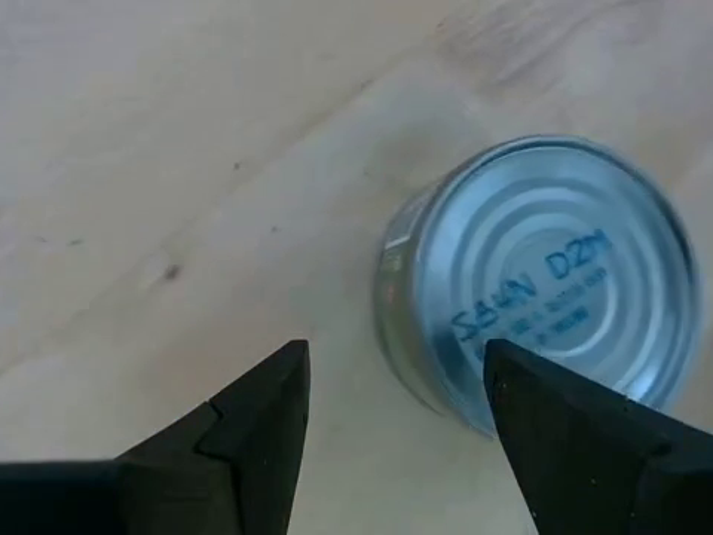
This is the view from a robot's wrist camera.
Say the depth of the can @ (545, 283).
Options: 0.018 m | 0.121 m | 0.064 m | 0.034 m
0.121 m
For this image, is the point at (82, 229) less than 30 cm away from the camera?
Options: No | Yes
Yes
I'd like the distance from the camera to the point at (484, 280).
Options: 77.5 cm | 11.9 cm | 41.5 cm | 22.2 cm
11.9 cm
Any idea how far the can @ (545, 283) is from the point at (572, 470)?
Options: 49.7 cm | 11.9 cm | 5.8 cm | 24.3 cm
5.8 cm
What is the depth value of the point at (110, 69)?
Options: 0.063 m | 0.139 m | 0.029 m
0.139 m
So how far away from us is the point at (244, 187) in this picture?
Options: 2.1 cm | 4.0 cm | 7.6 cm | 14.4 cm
14.4 cm
